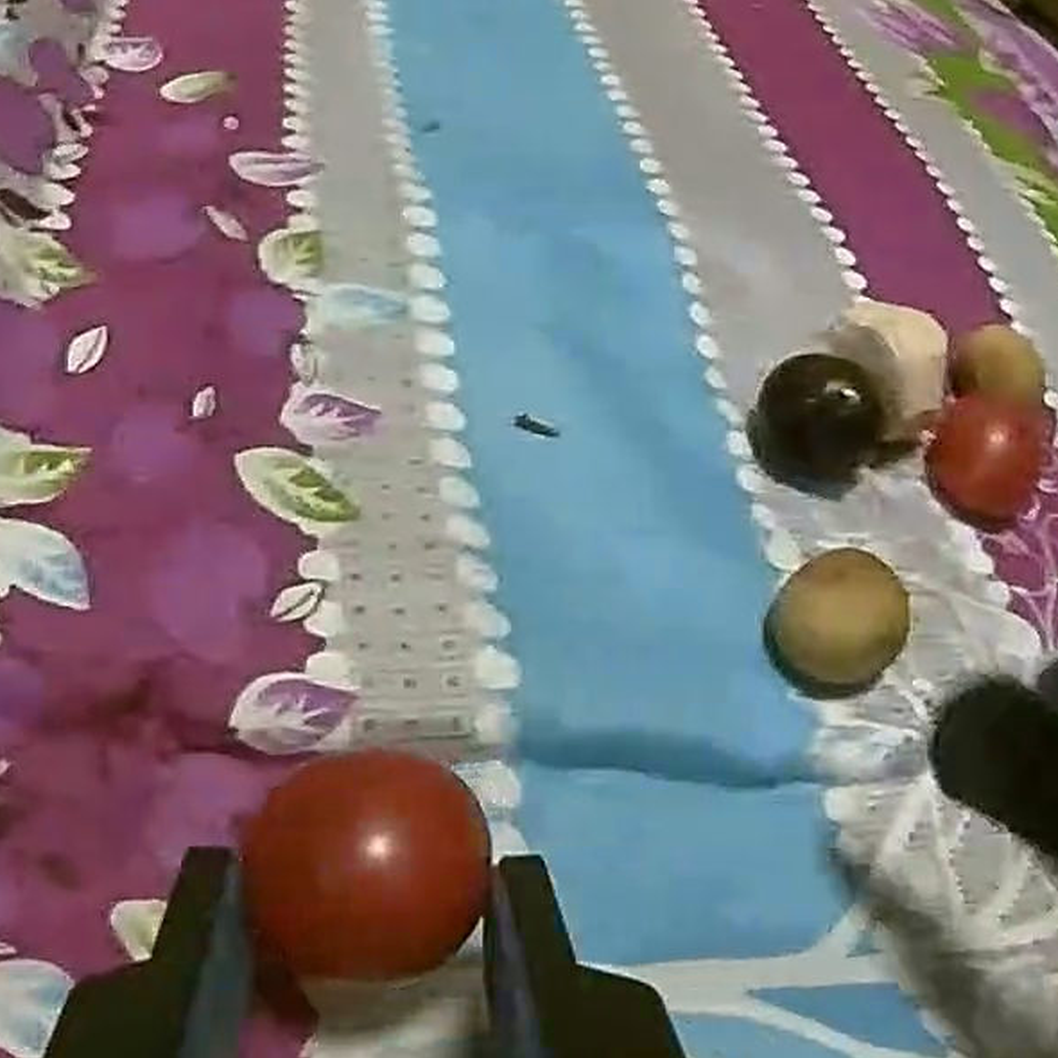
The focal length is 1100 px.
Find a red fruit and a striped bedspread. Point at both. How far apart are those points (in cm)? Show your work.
Red fruit: at (366, 861), depth: about 10.8 cm
Striped bedspread: at (528, 275), depth: about 21.7 cm
Offset in the image plane: about 9.9 cm
Depth offset = 21.7 - 10.8 = 10.9 cm
Distance = sqrt(offset in the image plane^2 + depth offset^2) = sqrt(9.9^2 + 10.9^2) = 14.7 cm
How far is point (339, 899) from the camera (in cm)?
10.8
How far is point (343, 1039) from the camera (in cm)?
12.5
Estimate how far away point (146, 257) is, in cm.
18.9
